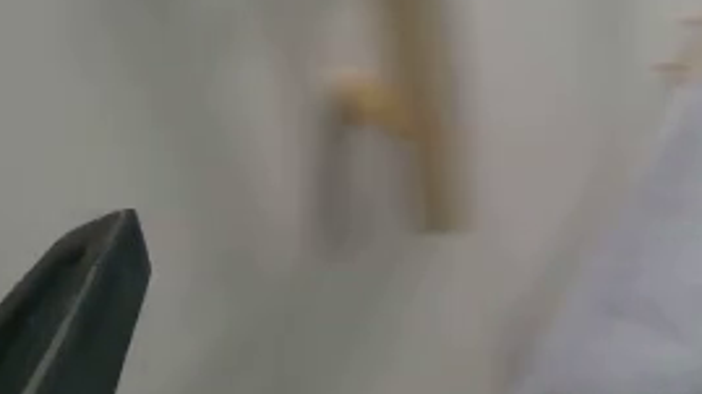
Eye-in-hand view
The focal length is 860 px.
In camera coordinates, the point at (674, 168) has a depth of 42.1 in.
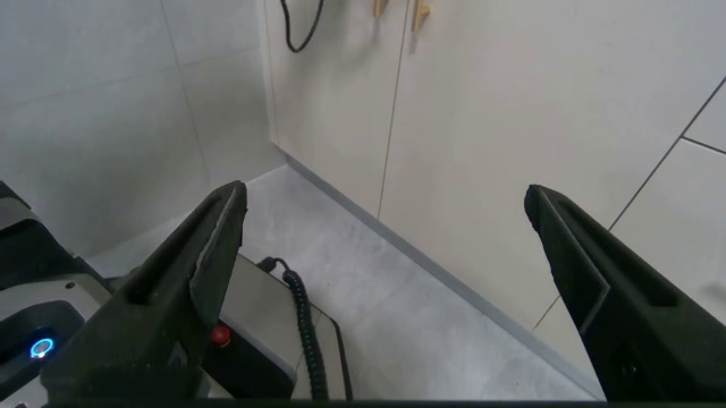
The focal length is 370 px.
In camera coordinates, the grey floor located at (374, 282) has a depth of 34.8 in.
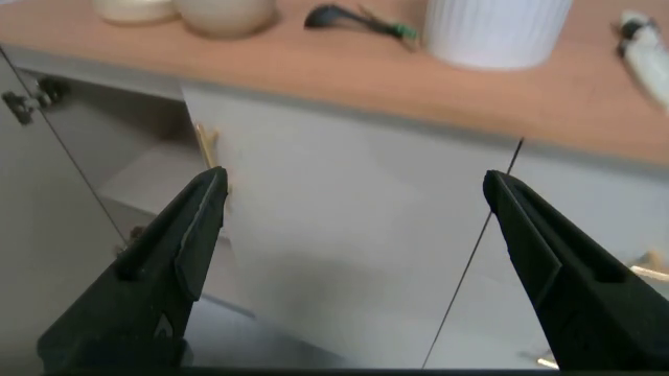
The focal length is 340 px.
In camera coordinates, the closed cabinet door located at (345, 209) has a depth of 18.4 in.
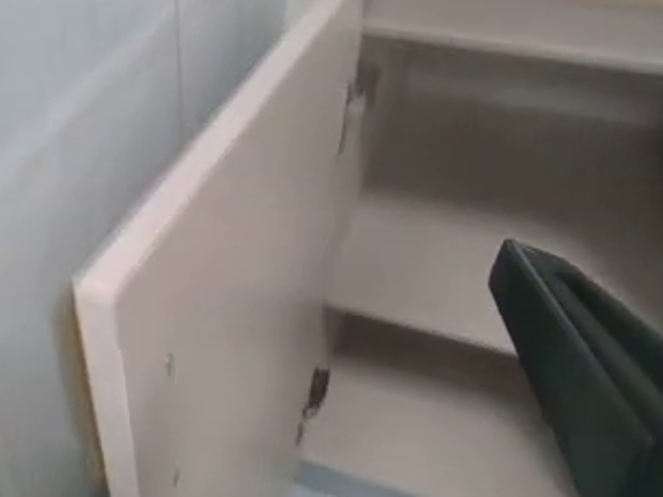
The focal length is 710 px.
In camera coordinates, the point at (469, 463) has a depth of 38.0 in.
